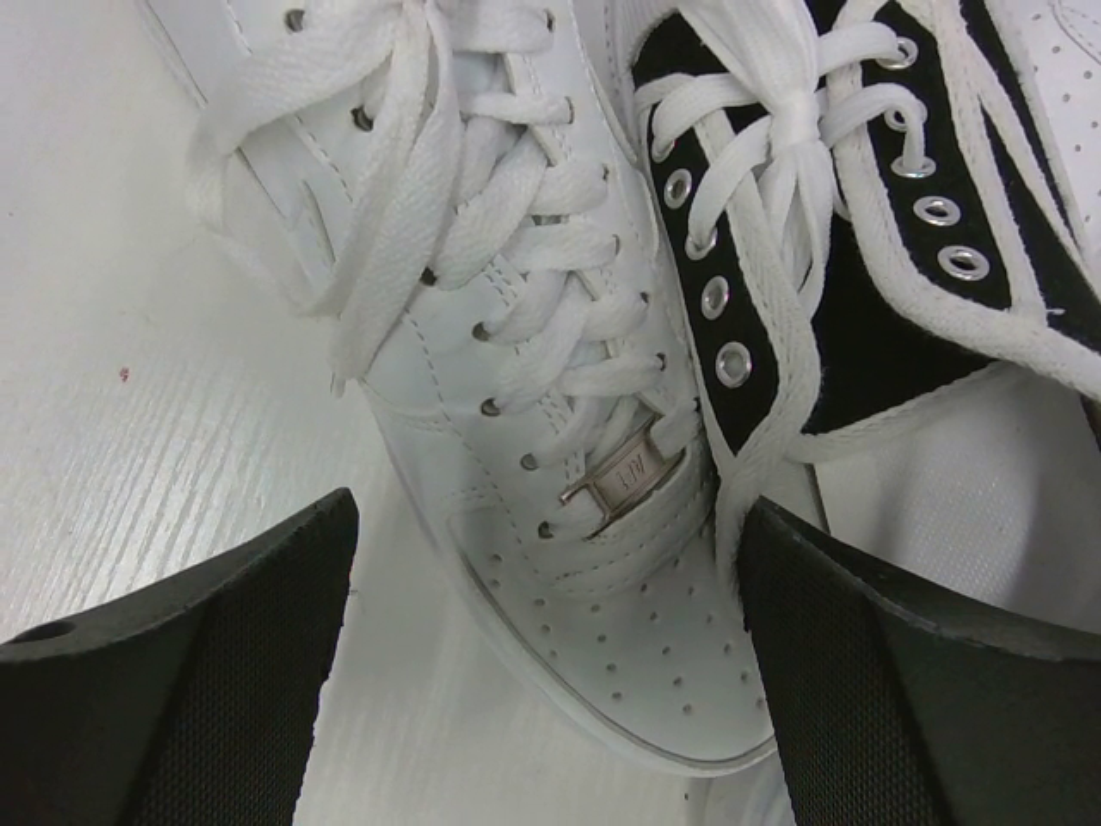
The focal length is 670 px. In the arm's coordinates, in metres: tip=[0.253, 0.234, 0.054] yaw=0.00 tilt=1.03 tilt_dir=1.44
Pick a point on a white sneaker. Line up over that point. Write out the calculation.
White sneaker: pixel (518, 362)
Where the gripper would land: (538, 508)
Error right in the picture ≈ -0.010 m
Error up in the picture ≈ 0.025 m
Picture right, in the arm's axes = (cos(yaw), sin(yaw)) = (cos(0.00), sin(0.00)) = (1.000, 0.000)
Picture up, in the arm's axes = (-sin(yaw), cos(yaw)) = (0.000, 1.000)
Move = error right * picture right + error up * picture up = -0.010 * (1.000, 0.000) + 0.025 * (0.000, 1.000) = (-0.010, 0.025) m
Goal = tip + move = (0.253, 0.234) + (-0.010, 0.025) = (0.243, 0.259) m
Length of the move = sqrt((-0.010)^2 + 0.025^2) = 0.027 m
Lined up to begin with (within 0.02 m)? 0.027 >= 0.02, so no
